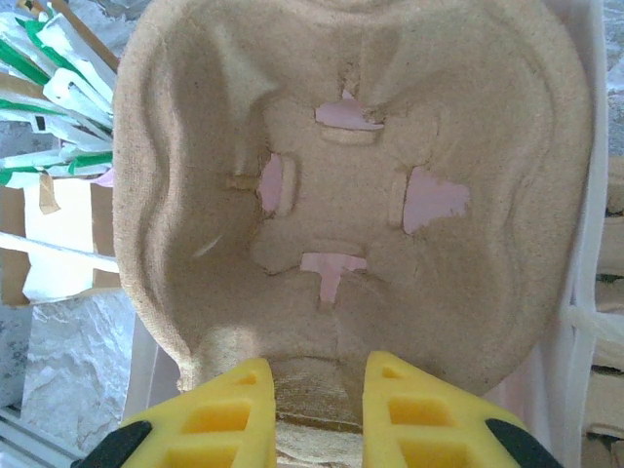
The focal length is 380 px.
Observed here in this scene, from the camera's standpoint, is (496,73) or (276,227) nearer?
(496,73)

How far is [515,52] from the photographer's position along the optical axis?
78 millimetres

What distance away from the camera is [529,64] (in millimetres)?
77

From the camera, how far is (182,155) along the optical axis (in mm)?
92

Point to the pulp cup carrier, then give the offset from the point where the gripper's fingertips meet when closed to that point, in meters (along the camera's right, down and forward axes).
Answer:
(342,194), offset (0.008, -0.048, 0.027)

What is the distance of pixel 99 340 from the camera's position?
53.2 cm

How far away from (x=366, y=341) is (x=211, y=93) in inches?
2.95

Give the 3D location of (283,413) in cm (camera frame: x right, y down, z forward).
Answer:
(-0.7, 4.2, 9.0)

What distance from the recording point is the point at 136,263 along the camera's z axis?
9.1cm

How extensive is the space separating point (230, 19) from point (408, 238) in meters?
0.07

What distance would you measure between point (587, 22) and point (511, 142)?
2.6 cm

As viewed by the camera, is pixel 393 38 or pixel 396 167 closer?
pixel 393 38

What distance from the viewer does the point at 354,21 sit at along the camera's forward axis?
0.08 metres

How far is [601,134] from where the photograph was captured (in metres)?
0.07

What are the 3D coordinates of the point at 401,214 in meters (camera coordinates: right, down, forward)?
(0.027, -0.006, 0.116)

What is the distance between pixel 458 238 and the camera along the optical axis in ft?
0.32
